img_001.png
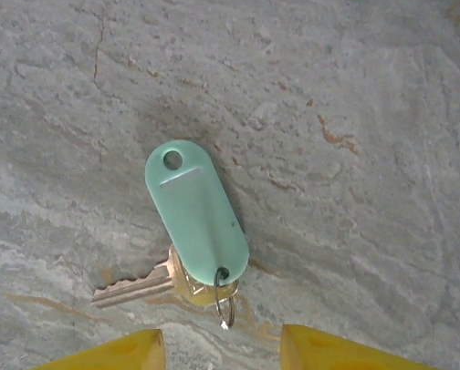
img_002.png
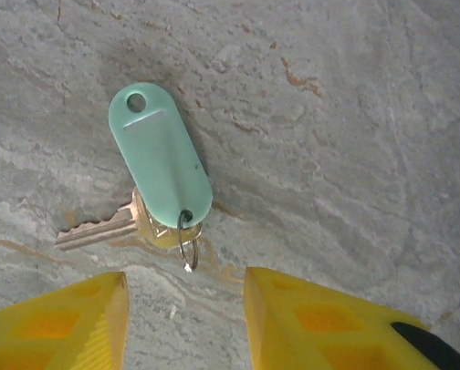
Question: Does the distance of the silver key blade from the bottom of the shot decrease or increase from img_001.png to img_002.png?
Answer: Increase.

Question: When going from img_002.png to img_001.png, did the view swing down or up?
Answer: Up.

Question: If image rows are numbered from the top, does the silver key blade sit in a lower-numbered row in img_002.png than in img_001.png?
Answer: Yes.

